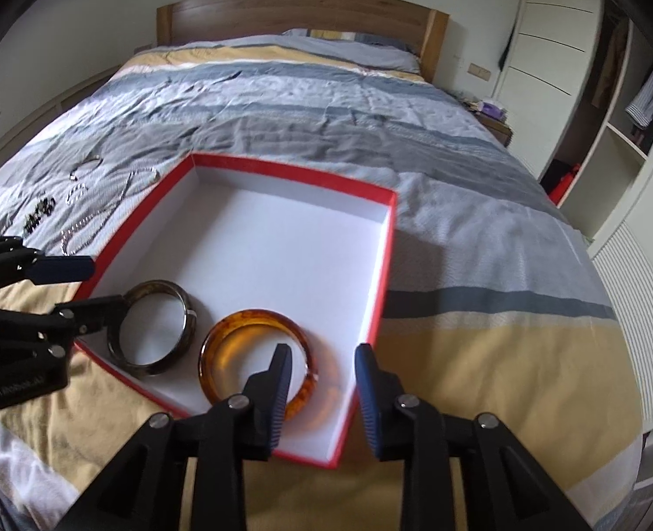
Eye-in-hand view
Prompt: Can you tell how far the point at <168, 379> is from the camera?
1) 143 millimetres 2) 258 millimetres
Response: 1

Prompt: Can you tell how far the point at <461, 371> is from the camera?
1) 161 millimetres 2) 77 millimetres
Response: 1

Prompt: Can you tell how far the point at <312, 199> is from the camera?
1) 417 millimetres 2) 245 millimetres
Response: 2

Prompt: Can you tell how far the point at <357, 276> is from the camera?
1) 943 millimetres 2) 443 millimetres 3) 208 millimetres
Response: 3

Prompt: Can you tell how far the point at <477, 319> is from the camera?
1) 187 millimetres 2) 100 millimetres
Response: 1

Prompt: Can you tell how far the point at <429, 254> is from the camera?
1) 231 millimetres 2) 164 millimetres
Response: 1

